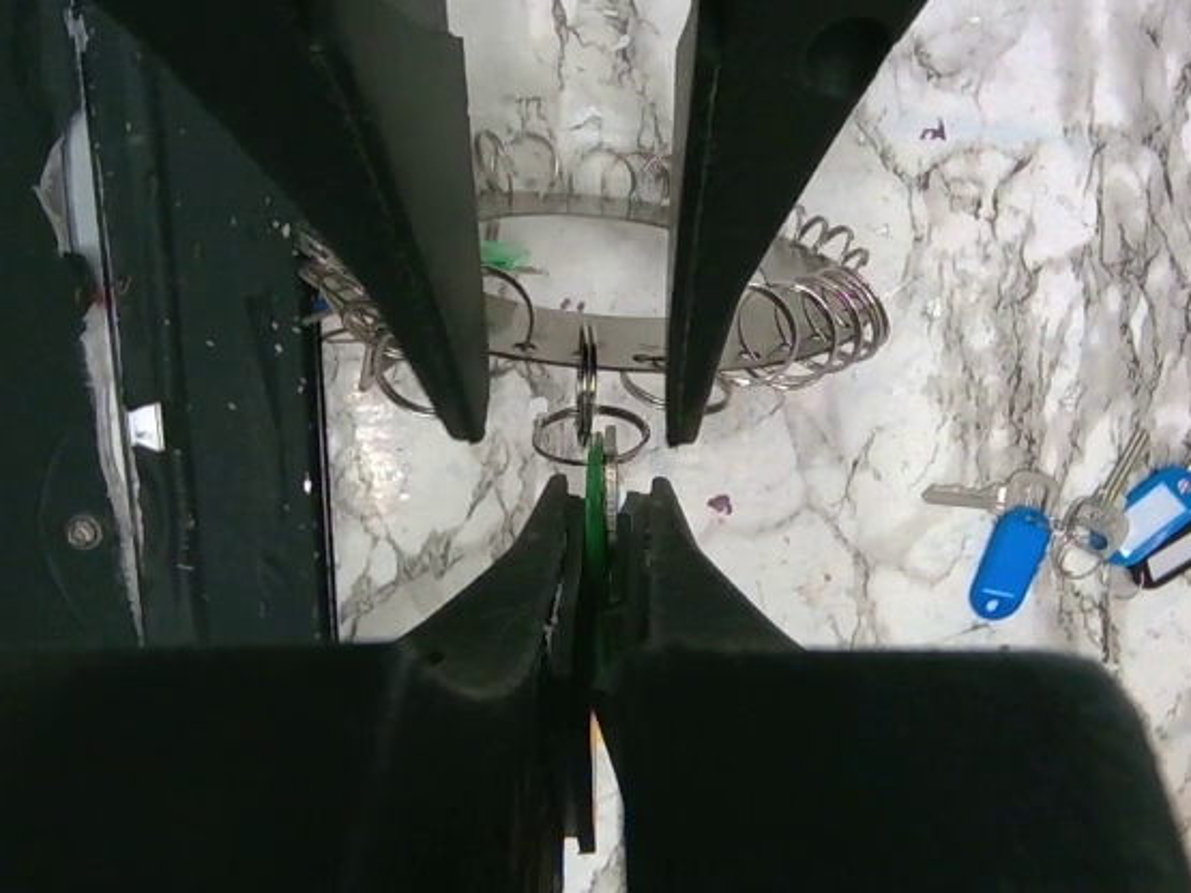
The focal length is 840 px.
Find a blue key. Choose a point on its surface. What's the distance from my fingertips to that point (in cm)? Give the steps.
Where the fingertips would meet: pixel (625, 494), depth: about 14.9 cm
Blue key: pixel (1022, 537), depth: about 32.5 cm
Ahead = object depth - fingertip depth = 32.5 - 14.9 = 17.6 cm
Right of the fingertips: about 14.7 cm
Down from the fingertips: about 4.0 cm
Total distance = sqrt(ahead^2 + right^2 + down^2) = sqrt(17.6^2 + 14.7^2 + 4.0^2) = 23.3 cm
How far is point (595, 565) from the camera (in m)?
0.101
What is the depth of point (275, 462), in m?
0.290
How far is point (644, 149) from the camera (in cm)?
28.1
